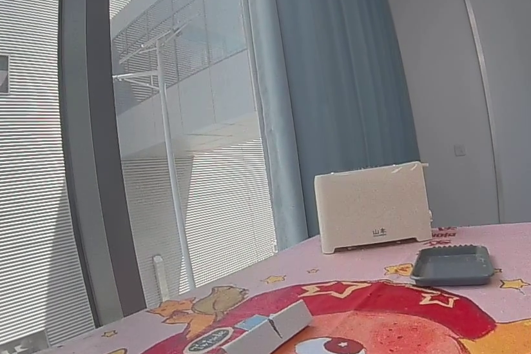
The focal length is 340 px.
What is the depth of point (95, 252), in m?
0.703
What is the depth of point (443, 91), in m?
2.458
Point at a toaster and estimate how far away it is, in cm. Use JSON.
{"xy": [372, 206], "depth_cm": 64.5}
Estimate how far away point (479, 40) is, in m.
2.227
